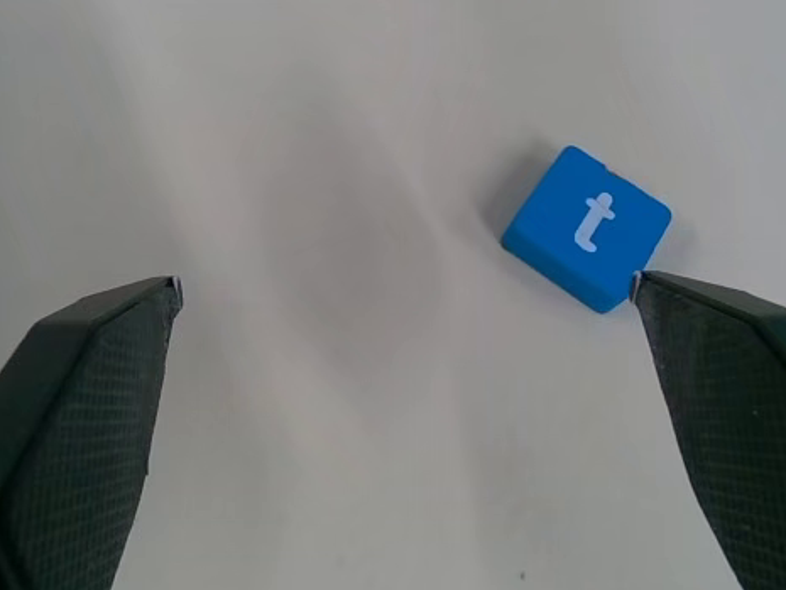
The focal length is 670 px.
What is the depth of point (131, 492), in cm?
8.2
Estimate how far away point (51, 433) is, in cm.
6.1
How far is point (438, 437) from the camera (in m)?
0.145
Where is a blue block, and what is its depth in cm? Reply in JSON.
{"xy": [590, 227], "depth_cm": 15.6}
